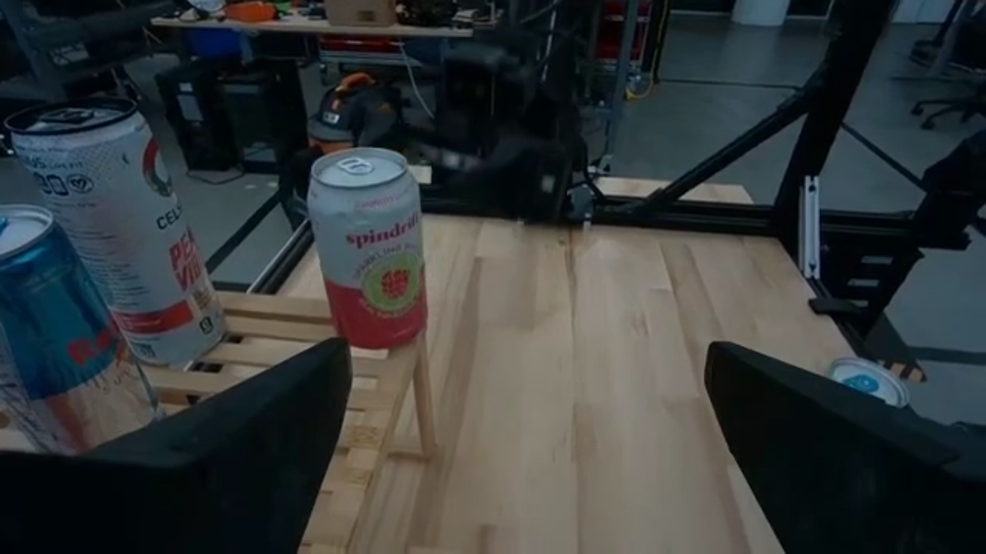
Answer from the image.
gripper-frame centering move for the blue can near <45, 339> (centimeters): 20.0 left, then 3.8 down
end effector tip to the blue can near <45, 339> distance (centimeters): 22.3
